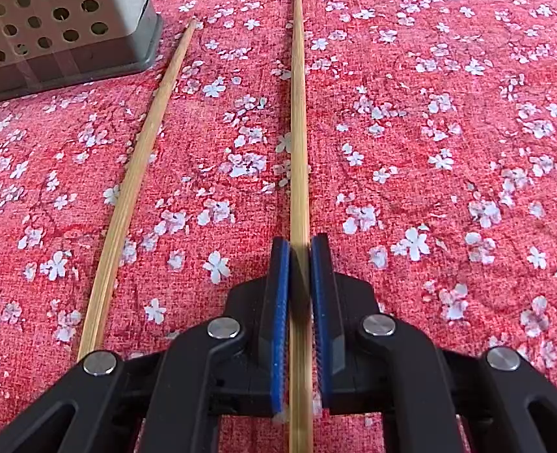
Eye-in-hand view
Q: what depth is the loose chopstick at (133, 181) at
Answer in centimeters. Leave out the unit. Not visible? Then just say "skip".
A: 15.5
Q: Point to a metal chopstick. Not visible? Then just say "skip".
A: skip
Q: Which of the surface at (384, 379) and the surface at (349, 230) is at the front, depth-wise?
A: surface at (384, 379)
